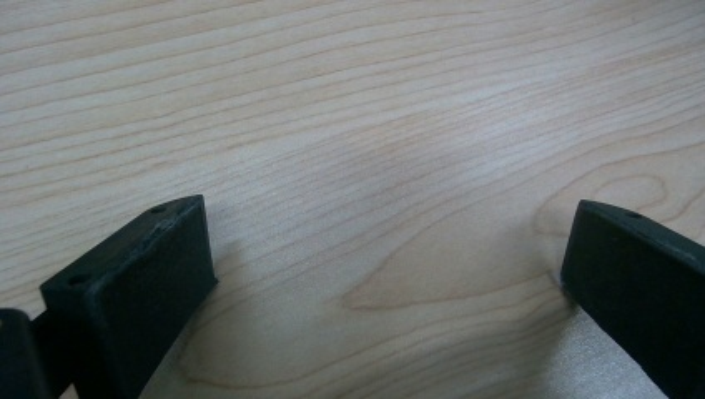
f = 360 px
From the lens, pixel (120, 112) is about 11.8cm away.
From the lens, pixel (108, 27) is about 13.4cm away.
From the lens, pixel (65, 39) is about 13.1cm away.
